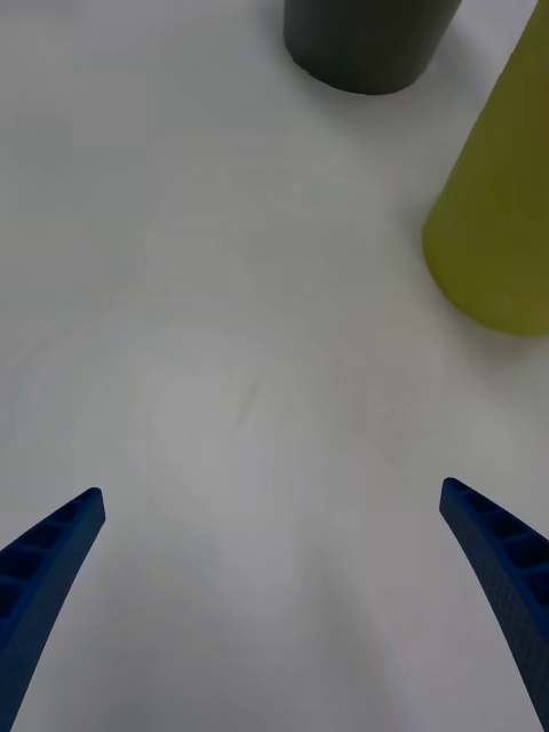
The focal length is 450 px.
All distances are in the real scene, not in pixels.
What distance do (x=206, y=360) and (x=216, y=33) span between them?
1.165 ft

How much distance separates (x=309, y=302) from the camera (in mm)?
349

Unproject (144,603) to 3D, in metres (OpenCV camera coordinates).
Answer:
(-0.073, 0.137, 0.261)

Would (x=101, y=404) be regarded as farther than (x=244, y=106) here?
No

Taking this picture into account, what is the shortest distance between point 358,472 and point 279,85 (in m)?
0.37

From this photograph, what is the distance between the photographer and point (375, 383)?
332mm

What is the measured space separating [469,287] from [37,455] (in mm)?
327

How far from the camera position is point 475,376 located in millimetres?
345

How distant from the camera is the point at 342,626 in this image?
270 millimetres

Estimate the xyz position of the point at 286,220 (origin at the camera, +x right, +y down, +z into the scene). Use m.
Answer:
(0.014, -0.124, 0.375)

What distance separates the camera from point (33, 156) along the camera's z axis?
364 mm

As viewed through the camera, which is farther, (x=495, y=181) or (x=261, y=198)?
(x=261, y=198)

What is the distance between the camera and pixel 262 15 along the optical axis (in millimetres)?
466

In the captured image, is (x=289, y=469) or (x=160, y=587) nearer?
(x=160, y=587)

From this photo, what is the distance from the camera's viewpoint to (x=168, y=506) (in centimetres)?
28.2

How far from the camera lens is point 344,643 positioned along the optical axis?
0.877 feet

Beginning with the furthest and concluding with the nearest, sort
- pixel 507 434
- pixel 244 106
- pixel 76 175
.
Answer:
pixel 244 106 → pixel 76 175 → pixel 507 434

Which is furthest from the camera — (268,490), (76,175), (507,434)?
(76,175)

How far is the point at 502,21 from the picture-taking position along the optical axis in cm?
51.9

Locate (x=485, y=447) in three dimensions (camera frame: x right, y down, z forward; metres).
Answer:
(0.156, 0.057, 0.324)

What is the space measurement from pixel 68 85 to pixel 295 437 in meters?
0.37

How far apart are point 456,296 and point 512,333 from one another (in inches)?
2.14

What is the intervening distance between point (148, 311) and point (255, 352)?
84 mm
